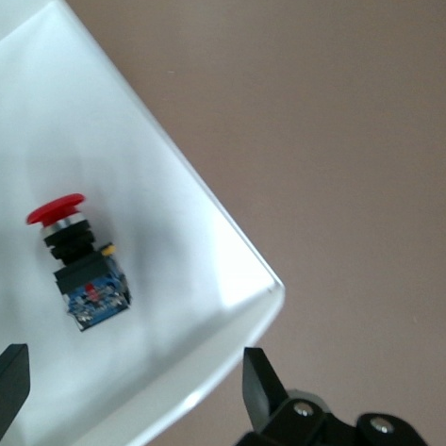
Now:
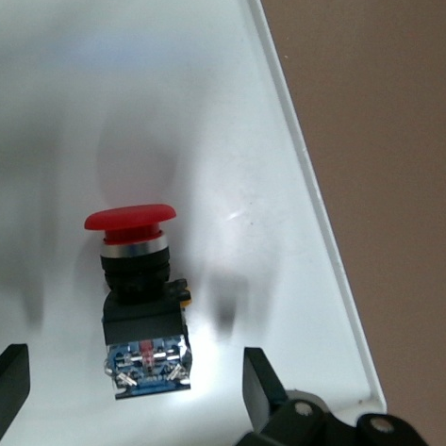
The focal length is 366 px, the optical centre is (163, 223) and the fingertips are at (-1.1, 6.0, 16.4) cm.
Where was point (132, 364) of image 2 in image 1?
[83, 303]
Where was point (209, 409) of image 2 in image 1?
[153, 319]
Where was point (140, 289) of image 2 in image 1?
[72, 251]
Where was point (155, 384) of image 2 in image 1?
[103, 312]
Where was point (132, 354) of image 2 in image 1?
[81, 296]
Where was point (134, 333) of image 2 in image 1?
[78, 281]
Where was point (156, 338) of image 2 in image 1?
[94, 279]
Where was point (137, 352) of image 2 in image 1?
[84, 293]
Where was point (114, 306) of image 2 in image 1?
[60, 268]
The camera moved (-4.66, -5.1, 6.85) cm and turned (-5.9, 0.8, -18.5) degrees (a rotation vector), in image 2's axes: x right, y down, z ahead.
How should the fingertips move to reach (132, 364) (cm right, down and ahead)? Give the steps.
In image 1: (83, 303)
Lens distortion: small
Without the rotation = (83, 303) rotated by (5.9, -0.8, 18.5) degrees = (64, 235)
Disparity in y = 235 - 364 = -129 px
Pixels from centre = 235 - 223 = 12 px
Depth = (focal length * move down - pixels from centre * move ahead) / disparity = (366 * (-5.1) - 12 * 6.85) / (-129) = (-1866.6 - 82.2) / (-129) = -1948.8 / (-129) = 15.1 cm
Right of the camera = (x - centre x) * depth / focal length = (132 - 163) * 15.1 / 366 = -1.3 cm
Down from the camera = (y - centre y) * depth / focal length = (364 - 223) * 15.1 / 366 = 5.8 cm
From the fingertips = (right, down, depth) - fingertips = (-1.3, 5.8, 15.1) - (-1.1, 6.0, 16.4) = (-0.2, -0.2, -1.3) cm
Between the fingers? yes
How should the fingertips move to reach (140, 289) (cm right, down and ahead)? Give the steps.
In image 1: (72, 251)
Lens distortion: small
Without the rotation = (72, 251) rotated by (5.9, -0.8, 18.5) degrees = (68, 183)
Disparity in y = 183 - 289 = -106 px
Pixels from centre = 183 - 223 = -40 px
Depth = (focal length * move down - pixels from centre * move ahead) / disparity = (366 * (-5.1) - (-40) * 6.85) / (-106) = (-1866.6 - (-274)) / (-106) = -1592.6 / (-106) = 15.0 cm
Right of the camera = (x - centre x) * depth / focal length = (140 - 163) * 15.0 / 366 = -0.9 cm
Down from the camera = (y - centre y) * depth / focal length = (289 - 223) * 15.0 / 366 = 2.7 cm
From the fingertips = (right, down, depth) - fingertips = (-0.9, 2.7, 15.0) - (-1.1, 6.0, 16.4) = (0.2, -3.3, -1.4) cm
Between the fingers? no
